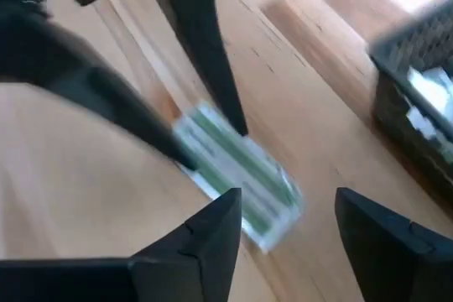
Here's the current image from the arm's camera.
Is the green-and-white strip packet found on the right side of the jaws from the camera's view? No.
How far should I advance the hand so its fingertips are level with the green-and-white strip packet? 1.9 inches.
